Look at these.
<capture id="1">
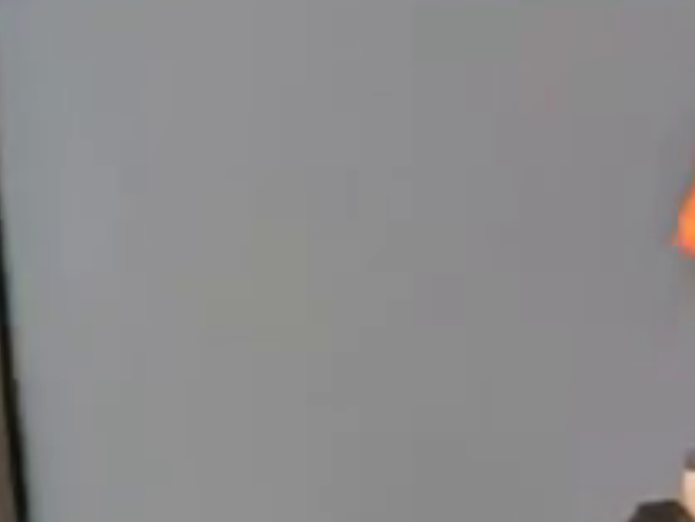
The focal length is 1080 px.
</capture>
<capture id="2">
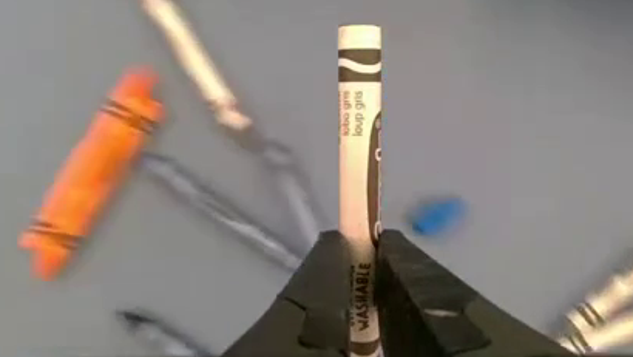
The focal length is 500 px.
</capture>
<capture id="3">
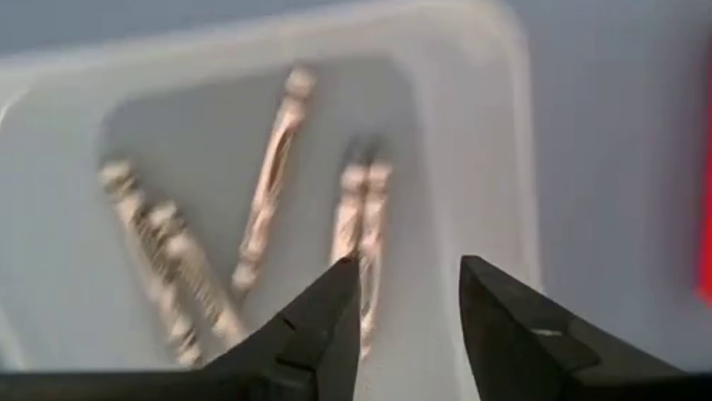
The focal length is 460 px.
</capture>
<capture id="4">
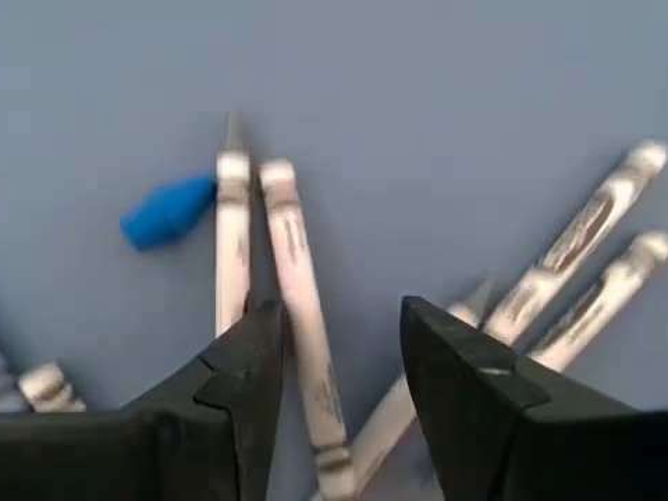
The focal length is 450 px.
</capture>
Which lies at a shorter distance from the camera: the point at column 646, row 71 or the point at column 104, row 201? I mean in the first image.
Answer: The point at column 646, row 71
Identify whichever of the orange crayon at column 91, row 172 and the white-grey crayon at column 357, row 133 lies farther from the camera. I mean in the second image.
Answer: The orange crayon
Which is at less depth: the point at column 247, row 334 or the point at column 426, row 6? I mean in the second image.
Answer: The point at column 247, row 334
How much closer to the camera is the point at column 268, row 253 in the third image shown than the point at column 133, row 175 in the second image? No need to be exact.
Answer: 5 centimeters
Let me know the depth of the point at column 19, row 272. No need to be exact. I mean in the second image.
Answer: About 22 centimeters
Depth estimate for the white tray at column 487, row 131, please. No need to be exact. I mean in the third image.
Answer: About 18 centimeters
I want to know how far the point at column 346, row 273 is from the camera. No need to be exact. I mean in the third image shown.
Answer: About 9 centimeters
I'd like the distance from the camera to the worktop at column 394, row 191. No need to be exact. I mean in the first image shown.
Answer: About 24 centimeters
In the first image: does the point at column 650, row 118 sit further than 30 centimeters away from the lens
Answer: No
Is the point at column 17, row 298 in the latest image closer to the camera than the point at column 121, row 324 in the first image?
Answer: Yes
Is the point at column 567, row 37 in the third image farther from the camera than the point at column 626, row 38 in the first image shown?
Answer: No
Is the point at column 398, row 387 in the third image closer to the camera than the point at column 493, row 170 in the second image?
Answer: Yes
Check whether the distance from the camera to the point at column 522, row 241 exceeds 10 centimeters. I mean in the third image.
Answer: Yes
